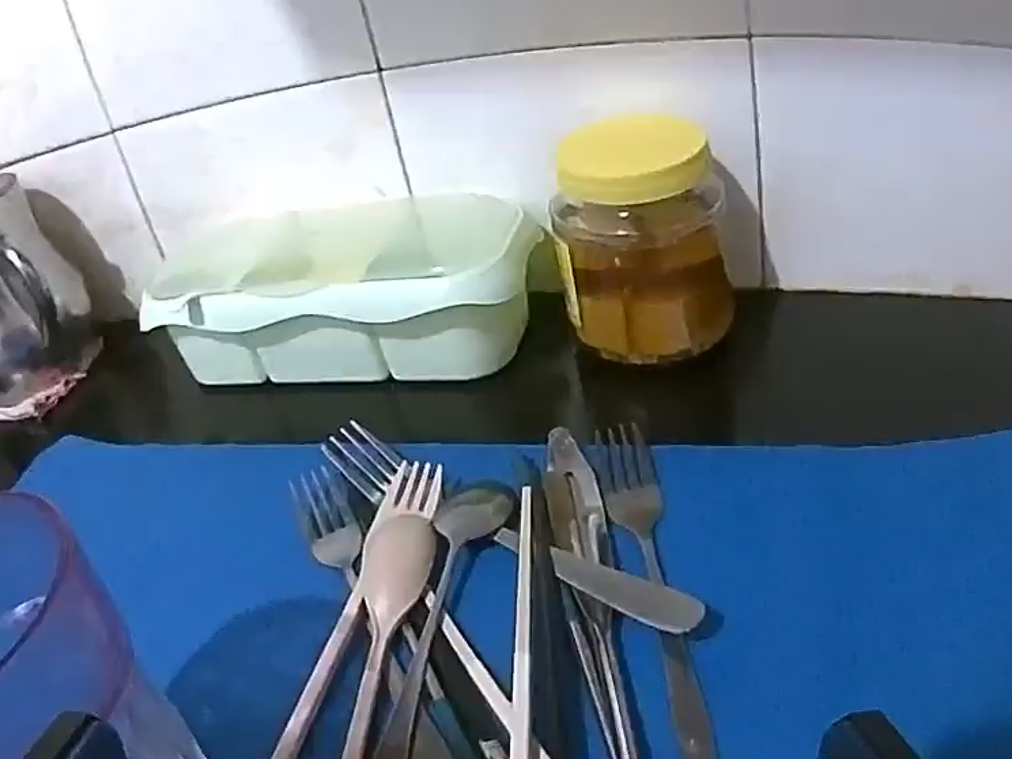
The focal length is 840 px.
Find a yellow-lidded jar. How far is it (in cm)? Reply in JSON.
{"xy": [635, 211], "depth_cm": 36.7}
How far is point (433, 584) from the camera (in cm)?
33.9
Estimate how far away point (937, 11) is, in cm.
32.1
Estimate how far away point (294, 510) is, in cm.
39.5
